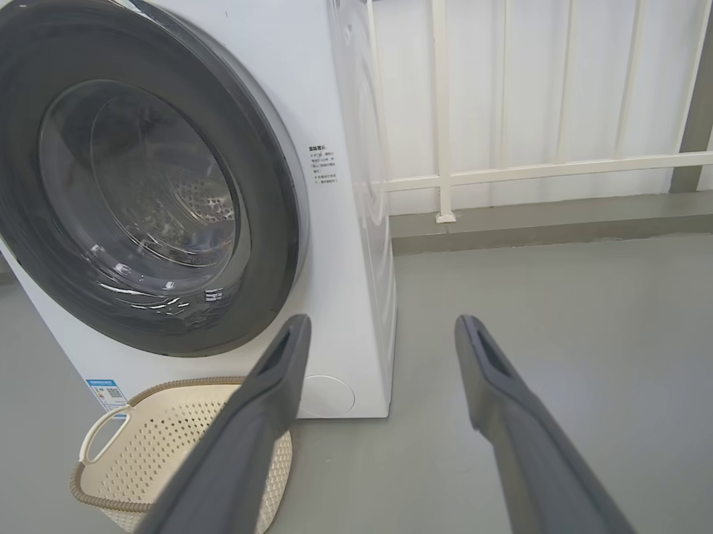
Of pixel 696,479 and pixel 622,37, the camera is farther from pixel 622,37.
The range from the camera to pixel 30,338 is 41.2 inches.
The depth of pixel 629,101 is 38.1 inches.
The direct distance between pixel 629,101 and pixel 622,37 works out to 6.7 inches.
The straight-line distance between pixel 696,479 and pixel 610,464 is 3.9 inches.
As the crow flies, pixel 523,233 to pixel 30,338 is 57.8 inches.
